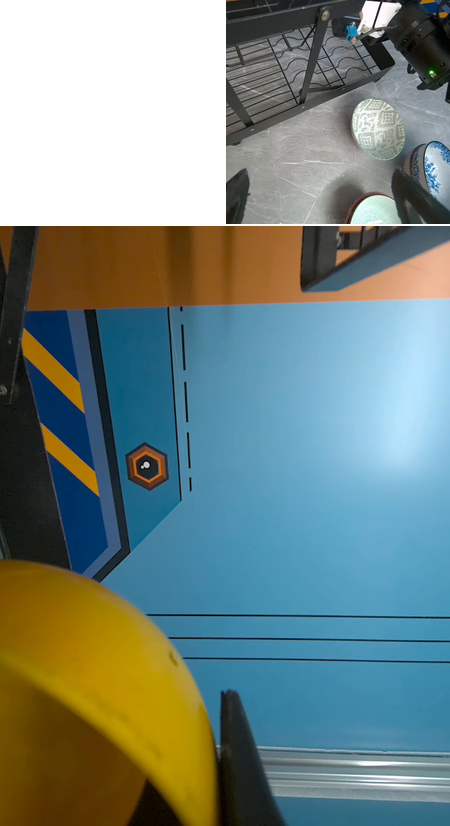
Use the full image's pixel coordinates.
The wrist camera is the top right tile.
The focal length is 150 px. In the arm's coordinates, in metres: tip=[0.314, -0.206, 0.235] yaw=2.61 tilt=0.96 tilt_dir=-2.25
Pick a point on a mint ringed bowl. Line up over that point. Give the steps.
Mint ringed bowl: pixel (373, 212)
Where the gripper would land: (296, 176)
Gap right in the image ≈ 0.140 m
Gap up in the image ≈ -0.055 m
Image right, in the arm's axes = (cos(yaw), sin(yaw)) = (cos(2.61), sin(2.61)) = (-0.862, 0.507)
Image up, in the arm's axes = (-sin(yaw), cos(yaw)) = (-0.507, -0.862)
Move = gap right · image right + gap up · image up = 0.140 · (-0.862, 0.507) + (-0.055) · (-0.507, -0.862) = (-0.093, 0.118) m
New position = tip + move = (0.314, -0.206) + (-0.093, 0.118) = (0.221, -0.088) m
Distance to move = √((-0.093)² + 0.118²) = 0.150 m
Lined up before moving (within 0.02 m)? 0.150 ≥ 0.02, so no
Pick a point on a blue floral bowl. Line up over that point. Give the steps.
Blue floral bowl: pixel (443, 178)
Where the gripper would land: (296, 176)
Gap right in the image ≈ 0.300 m
Gap up in the image ≈ -0.006 m
Image right, in the arm's axes = (cos(yaw), sin(yaw)) = (cos(2.61), sin(2.61)) = (-0.862, 0.507)
Image up, in the arm's axes = (-sin(yaw), cos(yaw)) = (-0.507, -0.862)
Move = gap right · image right + gap up · image up = 0.300 · (-0.862, 0.507) + (-0.006) · (-0.507, -0.862) = (-0.256, 0.157) m
New position = tip + move = (0.314, -0.206) + (-0.256, 0.157) = (0.058, -0.049) m
Distance to move = √((-0.256)² + 0.157²) = 0.300 m
Lined up before moving (within 0.02 m)? 0.300 ≥ 0.02, so no
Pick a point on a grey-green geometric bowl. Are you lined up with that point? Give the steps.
Grey-green geometric bowl: pixel (378, 128)
Where the gripper would land: (296, 176)
Gap right in the image ≈ 0.190 m
Gap up in the image ≈ 0.095 m
Image right, in the arm's axes = (cos(yaw), sin(yaw)) = (cos(2.61), sin(2.61)) = (-0.862, 0.507)
Image up, in the arm's axes = (-sin(yaw), cos(yaw)) = (-0.507, -0.862)
Move = gap right · image right + gap up · image up = 0.190 · (-0.862, 0.507) + 0.095 · (-0.507, -0.862) = (-0.212, 0.014) m
New position = tip + move = (0.314, -0.206) + (-0.212, 0.014) = (0.102, -0.192) m
Distance to move = √((-0.212)² + 0.014²) = 0.212 m
Lined up (within 0.02 m)? 0.212 ≥ 0.02, so no
